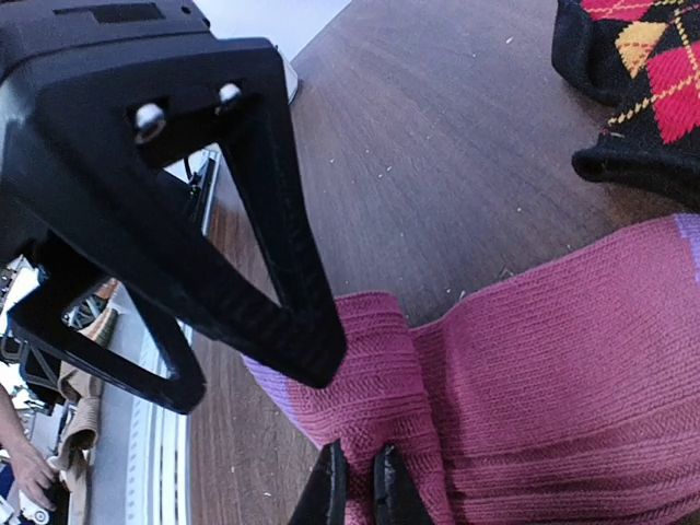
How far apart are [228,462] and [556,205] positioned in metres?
0.188

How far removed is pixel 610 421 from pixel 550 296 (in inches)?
1.47

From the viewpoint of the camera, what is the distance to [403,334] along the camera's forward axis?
0.331ft

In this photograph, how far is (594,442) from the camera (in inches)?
2.59

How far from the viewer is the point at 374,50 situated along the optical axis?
265mm

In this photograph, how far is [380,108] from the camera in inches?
8.36

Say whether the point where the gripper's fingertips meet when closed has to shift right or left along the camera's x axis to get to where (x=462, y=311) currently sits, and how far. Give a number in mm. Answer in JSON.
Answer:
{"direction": "right", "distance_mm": 30}

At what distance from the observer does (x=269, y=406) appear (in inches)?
6.37

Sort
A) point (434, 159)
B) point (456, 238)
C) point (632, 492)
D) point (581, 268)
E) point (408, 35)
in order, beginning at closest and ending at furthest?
point (632, 492)
point (581, 268)
point (456, 238)
point (434, 159)
point (408, 35)

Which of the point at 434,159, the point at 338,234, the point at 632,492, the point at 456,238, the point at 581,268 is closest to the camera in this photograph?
the point at 632,492

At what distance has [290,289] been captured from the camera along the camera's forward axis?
0.269 ft

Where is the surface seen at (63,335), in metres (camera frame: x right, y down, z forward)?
(-0.097, 0.025, 0.096)

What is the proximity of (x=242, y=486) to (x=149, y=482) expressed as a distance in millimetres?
135

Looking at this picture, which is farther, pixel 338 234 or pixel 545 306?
pixel 338 234

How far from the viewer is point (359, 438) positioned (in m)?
0.084

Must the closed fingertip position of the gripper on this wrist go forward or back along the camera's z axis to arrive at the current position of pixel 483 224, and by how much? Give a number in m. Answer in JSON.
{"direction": "forward", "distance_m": 0.031}

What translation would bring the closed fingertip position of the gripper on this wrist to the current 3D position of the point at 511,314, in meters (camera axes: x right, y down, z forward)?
(0.041, -0.040, 0.003)

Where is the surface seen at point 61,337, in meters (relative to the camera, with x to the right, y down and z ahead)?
(-0.098, 0.026, 0.095)

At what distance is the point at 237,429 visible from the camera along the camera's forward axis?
0.561ft

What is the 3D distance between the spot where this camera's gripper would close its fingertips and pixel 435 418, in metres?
0.024

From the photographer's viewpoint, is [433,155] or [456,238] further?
[433,155]

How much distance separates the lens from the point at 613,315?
0.075 metres

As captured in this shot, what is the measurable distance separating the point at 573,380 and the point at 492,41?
0.562 ft

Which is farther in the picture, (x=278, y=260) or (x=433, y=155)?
(x=433, y=155)

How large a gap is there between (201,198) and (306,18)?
31.7 cm

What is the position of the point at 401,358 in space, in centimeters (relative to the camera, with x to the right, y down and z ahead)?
(1.2, 2.6, 9.6)

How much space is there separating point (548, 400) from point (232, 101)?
0.328 ft
